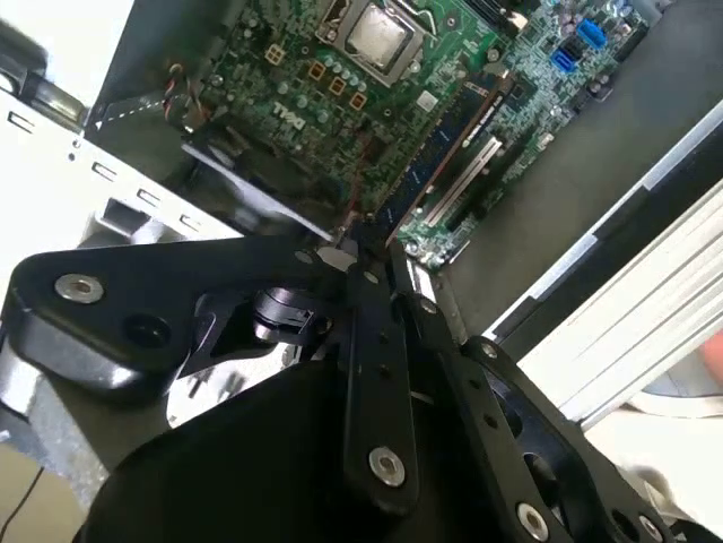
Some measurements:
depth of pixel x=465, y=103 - 0.148 m.
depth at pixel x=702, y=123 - 0.203 m.
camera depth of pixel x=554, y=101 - 0.339 m.
